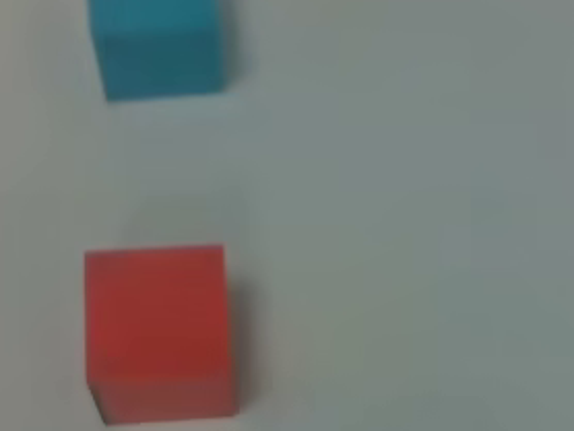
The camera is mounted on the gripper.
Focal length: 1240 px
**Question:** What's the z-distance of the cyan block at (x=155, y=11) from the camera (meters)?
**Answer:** 0.383 m

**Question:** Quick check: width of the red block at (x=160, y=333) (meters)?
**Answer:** 0.039 m

